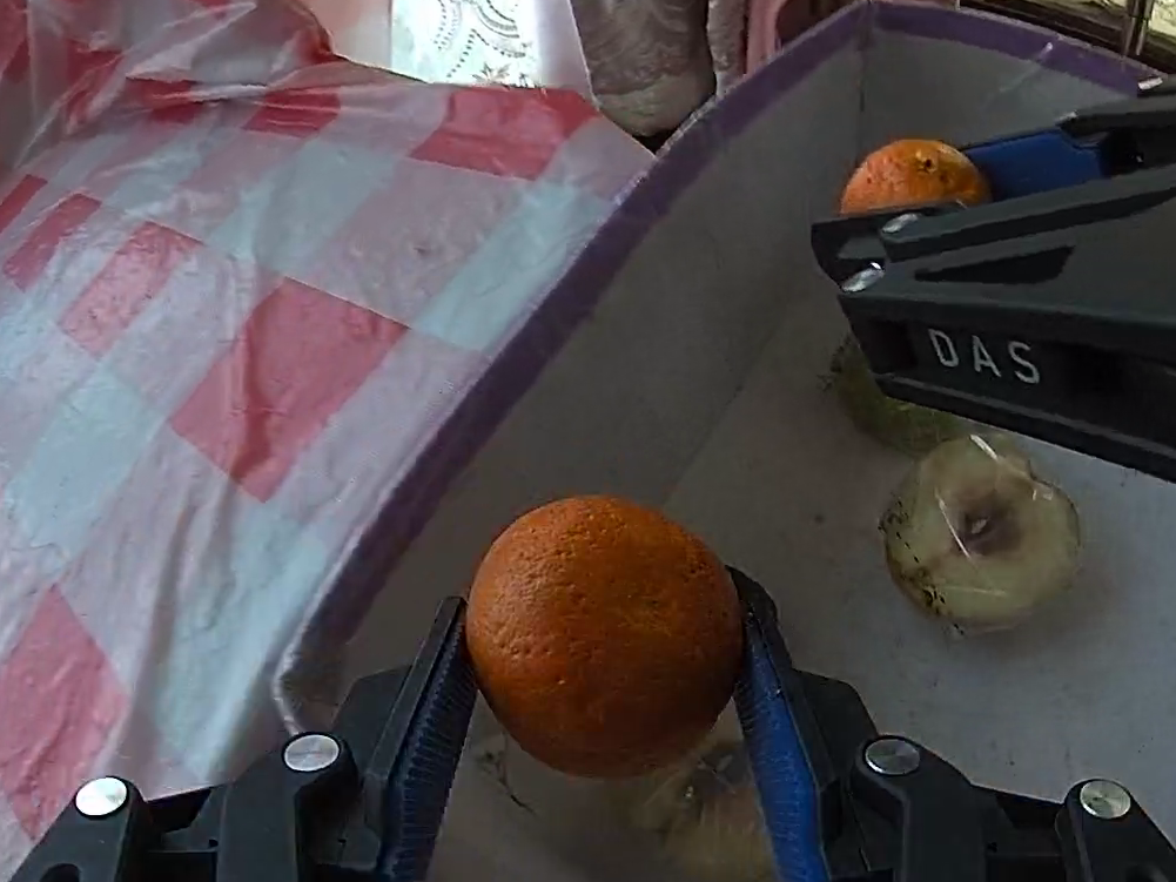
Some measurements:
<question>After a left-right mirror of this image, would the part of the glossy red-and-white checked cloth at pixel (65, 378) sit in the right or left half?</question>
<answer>Right</answer>
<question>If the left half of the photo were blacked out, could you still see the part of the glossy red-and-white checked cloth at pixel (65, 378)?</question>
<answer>No</answer>
